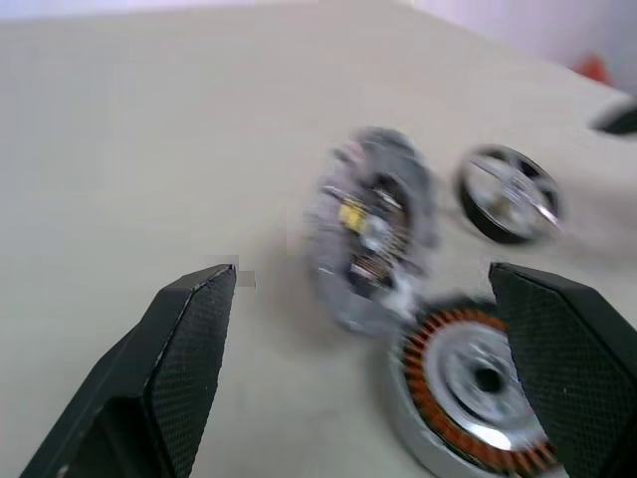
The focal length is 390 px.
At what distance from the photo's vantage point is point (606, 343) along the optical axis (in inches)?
2.46

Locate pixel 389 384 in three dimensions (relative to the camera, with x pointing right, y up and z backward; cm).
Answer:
(3.2, -6.6, -18.0)

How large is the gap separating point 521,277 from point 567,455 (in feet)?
0.117

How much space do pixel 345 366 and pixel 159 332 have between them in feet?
0.445

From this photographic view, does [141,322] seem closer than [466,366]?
Yes

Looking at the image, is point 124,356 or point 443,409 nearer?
point 124,356

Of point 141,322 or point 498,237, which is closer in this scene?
point 141,322

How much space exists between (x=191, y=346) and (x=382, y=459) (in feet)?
0.410

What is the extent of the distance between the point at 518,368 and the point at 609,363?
0.031 m

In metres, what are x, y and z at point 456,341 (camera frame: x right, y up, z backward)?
(0.064, -0.047, -0.185)

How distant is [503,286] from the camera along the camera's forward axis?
0.097 m

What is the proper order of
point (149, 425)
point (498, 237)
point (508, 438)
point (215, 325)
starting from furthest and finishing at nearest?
point (498, 237) → point (508, 438) → point (215, 325) → point (149, 425)

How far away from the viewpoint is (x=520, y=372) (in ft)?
0.294

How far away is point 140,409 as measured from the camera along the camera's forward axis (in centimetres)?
5.7

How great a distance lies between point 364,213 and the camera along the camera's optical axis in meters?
0.179

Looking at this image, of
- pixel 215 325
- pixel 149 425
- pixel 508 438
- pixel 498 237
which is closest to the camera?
pixel 149 425

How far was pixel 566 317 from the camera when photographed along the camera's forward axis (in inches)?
2.80

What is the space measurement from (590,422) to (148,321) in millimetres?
78

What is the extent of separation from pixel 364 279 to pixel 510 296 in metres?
0.079

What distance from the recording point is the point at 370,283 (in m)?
0.167

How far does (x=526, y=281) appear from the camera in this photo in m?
0.085

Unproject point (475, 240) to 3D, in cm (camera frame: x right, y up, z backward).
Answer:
(10.5, 0.1, -26.5)

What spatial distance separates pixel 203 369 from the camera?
78 mm
